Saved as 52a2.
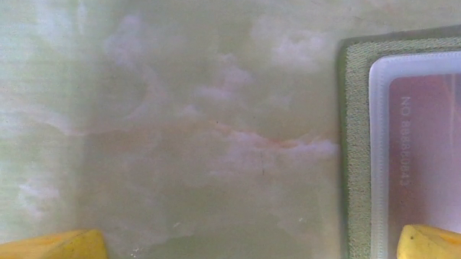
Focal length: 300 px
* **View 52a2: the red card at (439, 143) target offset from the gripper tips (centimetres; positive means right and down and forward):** [6.2, -2.1, 1.4]
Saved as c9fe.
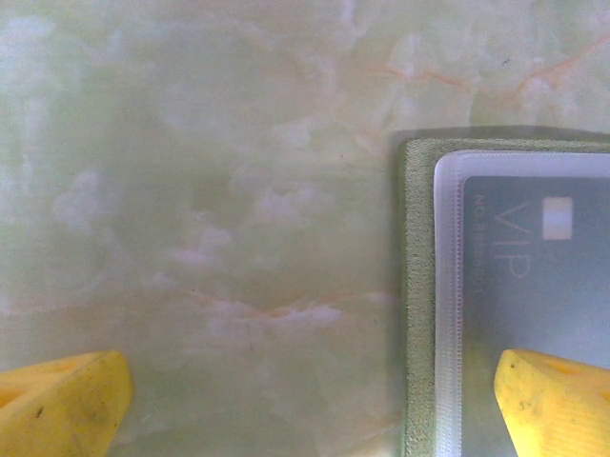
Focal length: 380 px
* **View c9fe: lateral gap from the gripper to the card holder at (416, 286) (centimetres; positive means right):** 2.9
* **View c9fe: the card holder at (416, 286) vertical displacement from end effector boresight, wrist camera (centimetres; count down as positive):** -0.9
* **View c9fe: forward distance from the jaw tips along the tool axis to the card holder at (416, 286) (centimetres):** 1.3
